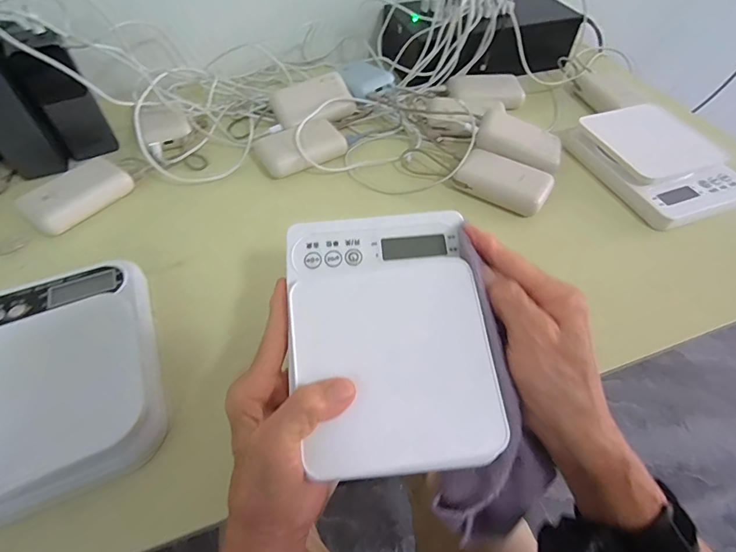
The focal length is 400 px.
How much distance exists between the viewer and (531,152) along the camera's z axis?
464 mm

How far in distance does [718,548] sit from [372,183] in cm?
111.3

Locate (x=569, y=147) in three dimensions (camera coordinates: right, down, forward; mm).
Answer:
(256, -164, 508)

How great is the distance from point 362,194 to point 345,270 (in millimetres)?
205

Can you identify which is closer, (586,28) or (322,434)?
(322,434)

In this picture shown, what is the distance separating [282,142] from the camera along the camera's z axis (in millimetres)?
479

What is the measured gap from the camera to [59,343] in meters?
0.31

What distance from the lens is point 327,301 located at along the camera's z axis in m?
0.28

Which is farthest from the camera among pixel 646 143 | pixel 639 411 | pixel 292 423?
pixel 639 411

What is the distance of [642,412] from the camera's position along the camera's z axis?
3.447 feet

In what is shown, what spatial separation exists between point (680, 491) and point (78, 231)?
129.0 cm

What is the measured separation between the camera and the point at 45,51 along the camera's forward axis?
40.8 centimetres

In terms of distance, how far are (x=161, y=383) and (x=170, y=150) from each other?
12.49 inches

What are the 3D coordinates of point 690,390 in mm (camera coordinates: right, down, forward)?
(889, 316, 1100)

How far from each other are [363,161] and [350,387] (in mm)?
330

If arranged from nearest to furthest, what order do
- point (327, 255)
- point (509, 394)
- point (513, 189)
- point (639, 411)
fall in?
point (509, 394)
point (327, 255)
point (513, 189)
point (639, 411)

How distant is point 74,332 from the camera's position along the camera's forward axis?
313 millimetres

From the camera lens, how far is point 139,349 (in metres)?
0.32

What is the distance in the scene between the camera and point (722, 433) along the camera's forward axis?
1029 millimetres

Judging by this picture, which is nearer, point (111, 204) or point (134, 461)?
point (134, 461)

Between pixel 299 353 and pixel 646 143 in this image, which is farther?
pixel 646 143

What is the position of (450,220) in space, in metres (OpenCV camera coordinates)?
(0.062, -0.042, 0.299)

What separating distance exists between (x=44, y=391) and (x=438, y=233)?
0.997 ft
